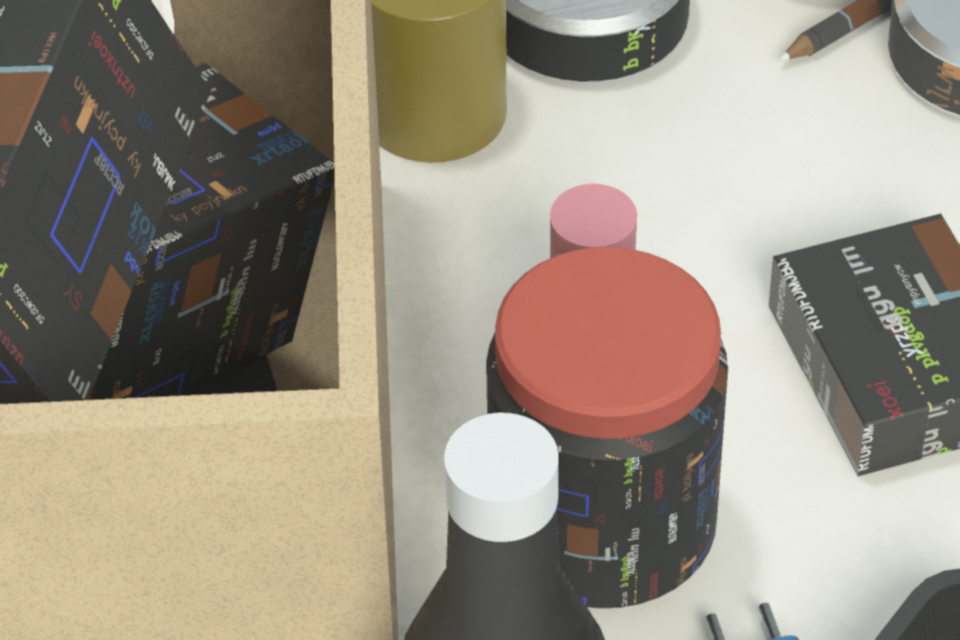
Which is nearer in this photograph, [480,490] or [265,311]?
[480,490]

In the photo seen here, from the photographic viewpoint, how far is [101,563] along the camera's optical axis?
0.84 m

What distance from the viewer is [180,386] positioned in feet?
3.30

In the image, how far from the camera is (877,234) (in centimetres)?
109.8

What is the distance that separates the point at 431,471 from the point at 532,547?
284 mm

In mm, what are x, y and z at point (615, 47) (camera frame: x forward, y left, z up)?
(1178, -54, 109)

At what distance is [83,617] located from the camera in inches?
33.86

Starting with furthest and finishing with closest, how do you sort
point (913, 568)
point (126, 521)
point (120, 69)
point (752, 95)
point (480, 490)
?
point (752, 95) → point (913, 568) → point (120, 69) → point (126, 521) → point (480, 490)

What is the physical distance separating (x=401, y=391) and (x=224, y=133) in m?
0.14

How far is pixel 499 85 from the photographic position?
1159mm

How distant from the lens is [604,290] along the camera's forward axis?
3.204 ft

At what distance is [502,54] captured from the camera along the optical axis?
1151 mm

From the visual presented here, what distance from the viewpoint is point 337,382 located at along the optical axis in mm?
1090

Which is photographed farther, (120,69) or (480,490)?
(120,69)

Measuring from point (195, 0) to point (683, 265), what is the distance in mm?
214

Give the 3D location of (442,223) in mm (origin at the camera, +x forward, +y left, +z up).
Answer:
(1147, 15, 38)

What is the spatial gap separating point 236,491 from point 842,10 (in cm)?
47.9

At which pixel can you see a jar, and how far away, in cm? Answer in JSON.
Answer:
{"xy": [619, 413], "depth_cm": 94.3}
